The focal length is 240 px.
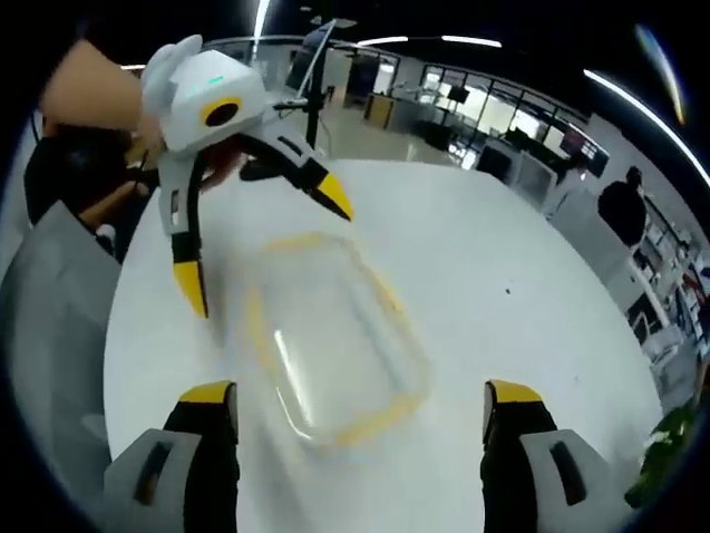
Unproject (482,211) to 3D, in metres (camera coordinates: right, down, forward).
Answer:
(0.334, -0.148, 0.547)

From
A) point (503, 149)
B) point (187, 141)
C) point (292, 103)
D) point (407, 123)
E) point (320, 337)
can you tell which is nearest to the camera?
point (187, 141)

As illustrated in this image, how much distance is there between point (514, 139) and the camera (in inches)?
123.59

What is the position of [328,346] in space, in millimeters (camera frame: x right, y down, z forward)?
(-27, 81, 230)

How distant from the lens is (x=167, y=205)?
0.442 feet

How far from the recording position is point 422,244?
38.2 centimetres

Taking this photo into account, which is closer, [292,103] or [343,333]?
[343,333]

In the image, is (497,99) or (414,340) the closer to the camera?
(414,340)

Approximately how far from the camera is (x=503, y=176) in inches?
124.84

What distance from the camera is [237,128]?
0.458ft

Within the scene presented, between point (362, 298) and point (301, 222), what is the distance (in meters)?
0.17

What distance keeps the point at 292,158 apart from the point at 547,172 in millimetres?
1955

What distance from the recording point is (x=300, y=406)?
0.594 feet

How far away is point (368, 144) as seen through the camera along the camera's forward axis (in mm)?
3278

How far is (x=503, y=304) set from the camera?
316mm

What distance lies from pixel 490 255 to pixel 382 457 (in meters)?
0.39

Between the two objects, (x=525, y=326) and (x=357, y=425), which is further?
(x=525, y=326)

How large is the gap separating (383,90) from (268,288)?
551.8cm

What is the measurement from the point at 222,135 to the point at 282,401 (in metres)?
0.23

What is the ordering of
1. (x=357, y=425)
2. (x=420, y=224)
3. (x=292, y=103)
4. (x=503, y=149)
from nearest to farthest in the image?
(x=357, y=425), (x=420, y=224), (x=292, y=103), (x=503, y=149)

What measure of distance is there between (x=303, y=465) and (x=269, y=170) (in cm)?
51.1

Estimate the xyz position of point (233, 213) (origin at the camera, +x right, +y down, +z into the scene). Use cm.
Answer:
(-20.6, -9.1, 35.7)

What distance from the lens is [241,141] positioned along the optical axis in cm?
16.1
